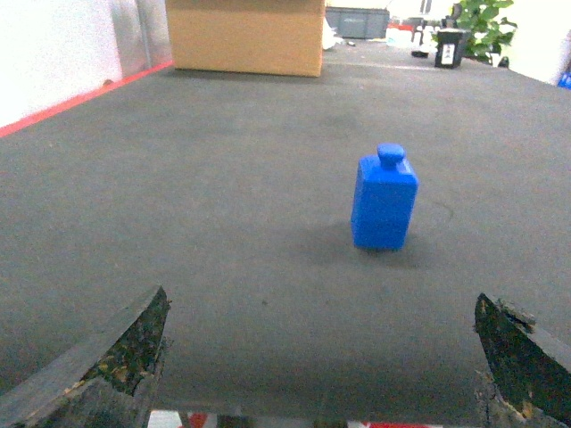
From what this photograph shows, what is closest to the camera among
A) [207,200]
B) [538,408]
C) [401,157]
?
[538,408]

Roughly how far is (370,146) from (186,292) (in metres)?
0.404

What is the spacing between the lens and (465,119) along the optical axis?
754 millimetres

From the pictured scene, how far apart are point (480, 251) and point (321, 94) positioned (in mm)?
670

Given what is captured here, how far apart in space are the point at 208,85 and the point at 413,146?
59.6 cm

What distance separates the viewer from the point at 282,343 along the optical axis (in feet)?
0.811

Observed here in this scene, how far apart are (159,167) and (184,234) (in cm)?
17.7

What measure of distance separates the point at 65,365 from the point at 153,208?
0.338 metres

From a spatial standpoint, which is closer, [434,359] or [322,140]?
[434,359]

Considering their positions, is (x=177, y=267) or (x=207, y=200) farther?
(x=207, y=200)

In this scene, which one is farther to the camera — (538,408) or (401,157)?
(401,157)

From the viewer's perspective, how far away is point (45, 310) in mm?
261

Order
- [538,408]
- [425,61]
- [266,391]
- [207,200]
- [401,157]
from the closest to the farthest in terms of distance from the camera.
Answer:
[538,408] → [266,391] → [401,157] → [207,200] → [425,61]

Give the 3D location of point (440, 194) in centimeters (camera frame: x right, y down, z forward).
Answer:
(17.7, -3.5, 43.7)

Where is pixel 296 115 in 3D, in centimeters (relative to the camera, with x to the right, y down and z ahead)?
(0.5, -21.7, 72.5)

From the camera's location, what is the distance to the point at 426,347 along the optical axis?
24.9 cm

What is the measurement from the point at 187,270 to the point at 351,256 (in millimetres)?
142

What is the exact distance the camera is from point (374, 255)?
12.84 inches

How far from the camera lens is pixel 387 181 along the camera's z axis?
0.297 metres

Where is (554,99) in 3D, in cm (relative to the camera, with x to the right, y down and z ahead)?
(71.6, -34.2, 98.7)

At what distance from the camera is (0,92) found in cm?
61.3

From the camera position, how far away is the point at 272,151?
0.546m

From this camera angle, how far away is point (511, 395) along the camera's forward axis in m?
0.082
